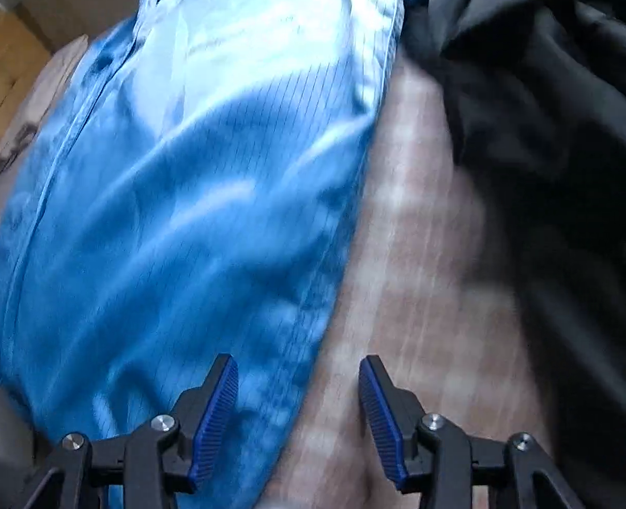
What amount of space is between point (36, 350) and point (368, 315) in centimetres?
17.7

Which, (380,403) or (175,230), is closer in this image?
(380,403)

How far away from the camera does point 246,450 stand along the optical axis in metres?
0.10

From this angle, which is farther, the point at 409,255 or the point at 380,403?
the point at 409,255

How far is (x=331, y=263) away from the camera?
11.0 cm

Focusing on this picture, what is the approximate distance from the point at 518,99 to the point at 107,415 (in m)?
0.23

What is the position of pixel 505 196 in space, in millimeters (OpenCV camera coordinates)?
(70, -22, 100)

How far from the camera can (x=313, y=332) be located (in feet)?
0.34

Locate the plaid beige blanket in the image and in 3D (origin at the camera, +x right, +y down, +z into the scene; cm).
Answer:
(430, 255), at (4.0, 0.0, 10.3)

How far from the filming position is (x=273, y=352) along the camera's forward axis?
0.344 ft

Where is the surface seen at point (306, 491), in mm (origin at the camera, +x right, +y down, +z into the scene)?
(-1, 83, 90)

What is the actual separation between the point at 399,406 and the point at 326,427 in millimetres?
32

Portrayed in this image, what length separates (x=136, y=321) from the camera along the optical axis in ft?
0.39

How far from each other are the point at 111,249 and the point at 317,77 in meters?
0.12

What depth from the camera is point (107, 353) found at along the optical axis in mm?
116

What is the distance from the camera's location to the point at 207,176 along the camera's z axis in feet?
0.42

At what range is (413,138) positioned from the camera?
118mm
